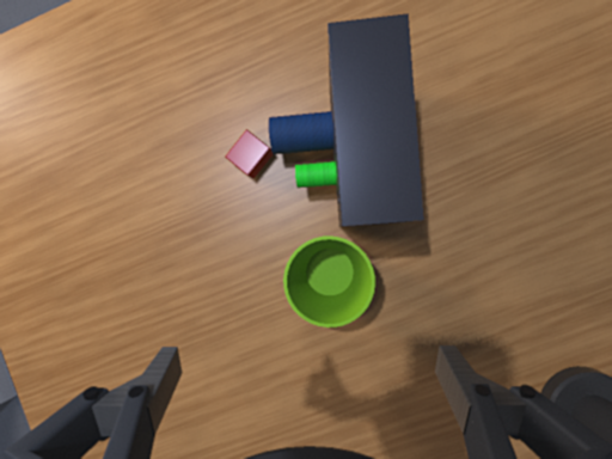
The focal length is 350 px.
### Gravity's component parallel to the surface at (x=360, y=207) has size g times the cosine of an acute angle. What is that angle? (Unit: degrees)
About 90 degrees

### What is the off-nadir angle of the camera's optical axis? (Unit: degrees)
About 4 degrees

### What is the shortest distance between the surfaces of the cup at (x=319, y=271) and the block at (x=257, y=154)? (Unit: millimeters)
About 105 mm

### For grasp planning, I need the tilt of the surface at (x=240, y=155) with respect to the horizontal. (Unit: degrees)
About 0 degrees

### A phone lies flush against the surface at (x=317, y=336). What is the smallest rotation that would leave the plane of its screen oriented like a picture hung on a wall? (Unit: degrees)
About 90 degrees

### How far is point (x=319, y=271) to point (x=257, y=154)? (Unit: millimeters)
About 150 mm

